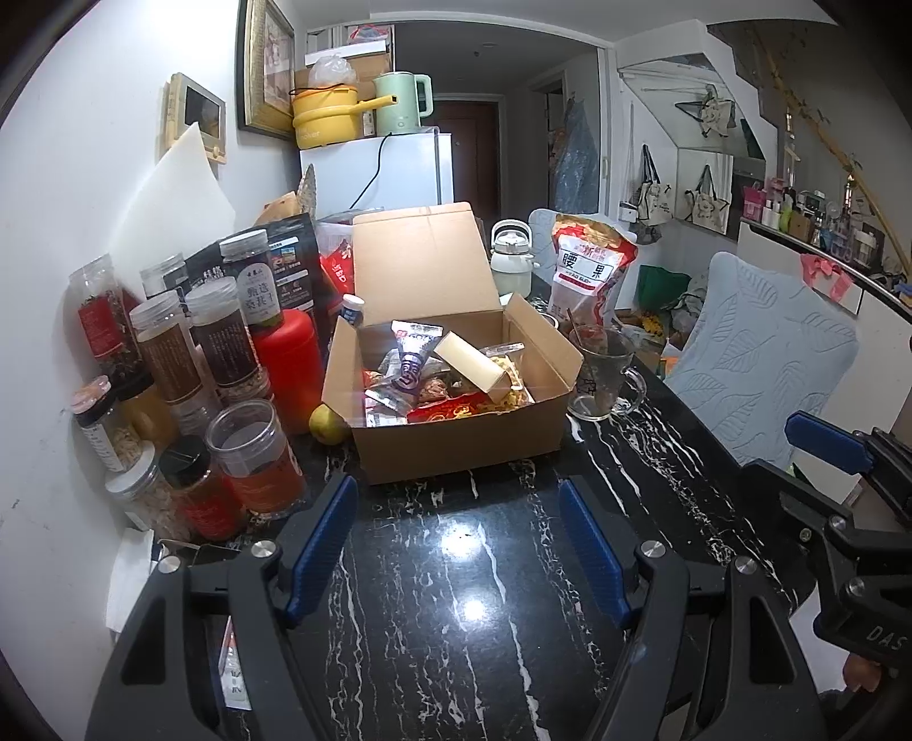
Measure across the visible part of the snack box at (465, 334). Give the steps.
Actual size ≈ 27.8 cm
Endpoints: (330, 354), (550, 323)
Size in pixels = sqrt((550 - 330)^2 + (354 - 323)^2) = 222 px
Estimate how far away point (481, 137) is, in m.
3.18
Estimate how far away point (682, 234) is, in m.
1.90
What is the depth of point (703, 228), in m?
1.73
